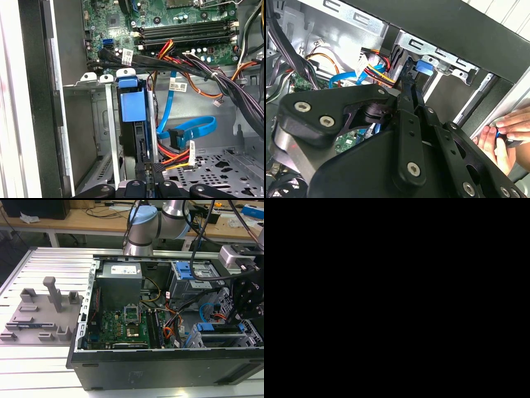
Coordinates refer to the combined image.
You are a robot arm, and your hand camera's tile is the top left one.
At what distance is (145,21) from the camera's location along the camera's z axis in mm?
299

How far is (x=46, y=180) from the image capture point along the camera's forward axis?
0.520 ft

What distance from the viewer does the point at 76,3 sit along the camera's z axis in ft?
0.922

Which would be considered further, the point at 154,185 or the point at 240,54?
the point at 240,54

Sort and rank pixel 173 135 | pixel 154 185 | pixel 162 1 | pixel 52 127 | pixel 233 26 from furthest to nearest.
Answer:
1. pixel 162 1
2. pixel 233 26
3. pixel 173 135
4. pixel 52 127
5. pixel 154 185

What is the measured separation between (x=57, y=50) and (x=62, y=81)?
2.7cm

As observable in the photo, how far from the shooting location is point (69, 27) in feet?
0.787

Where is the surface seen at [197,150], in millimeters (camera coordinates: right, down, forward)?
(114, 90, 317)

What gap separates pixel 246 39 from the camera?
11.31 inches

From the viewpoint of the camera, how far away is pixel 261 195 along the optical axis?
187 mm

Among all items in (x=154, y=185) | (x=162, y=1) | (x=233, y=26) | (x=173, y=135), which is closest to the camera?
(x=154, y=185)

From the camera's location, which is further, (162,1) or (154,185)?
(162,1)

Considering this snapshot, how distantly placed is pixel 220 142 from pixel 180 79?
5.35 inches

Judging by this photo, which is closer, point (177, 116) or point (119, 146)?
point (119, 146)

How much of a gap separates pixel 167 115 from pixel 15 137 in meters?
0.287

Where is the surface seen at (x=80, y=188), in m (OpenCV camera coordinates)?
(-0.057, 0.098, 0.201)

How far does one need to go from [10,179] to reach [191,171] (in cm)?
33.5

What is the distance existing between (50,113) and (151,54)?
0.188 metres

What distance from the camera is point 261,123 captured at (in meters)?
0.187

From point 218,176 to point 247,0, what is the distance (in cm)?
26.5

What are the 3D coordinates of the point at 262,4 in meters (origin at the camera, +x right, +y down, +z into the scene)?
(0.195, -0.141, 0.270)

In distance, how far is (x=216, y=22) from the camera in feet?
0.935

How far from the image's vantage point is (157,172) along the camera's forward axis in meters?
0.135
